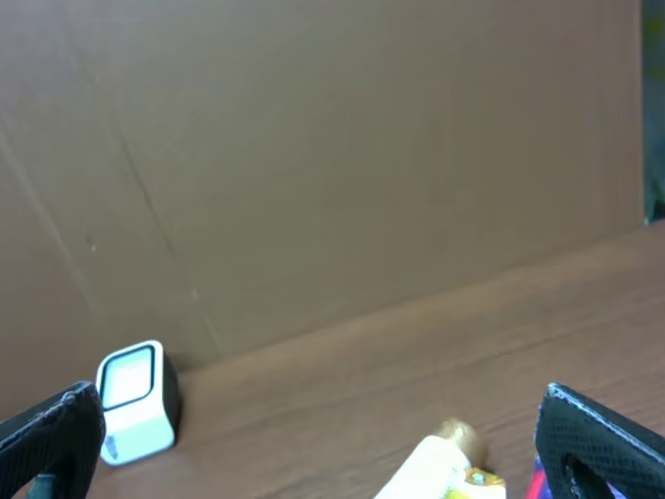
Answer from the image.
Distance of the point at (284, 86) from camera < 40 inches?
Answer:
Yes.
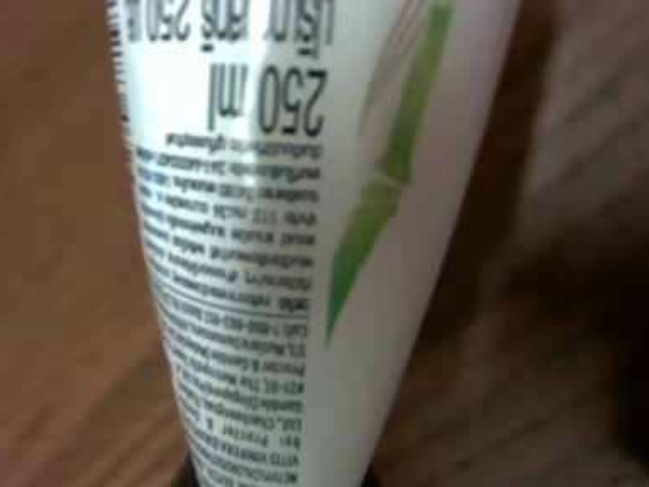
Distance of the point at (95, 241) from camera < 3 inches?
Answer:
No.
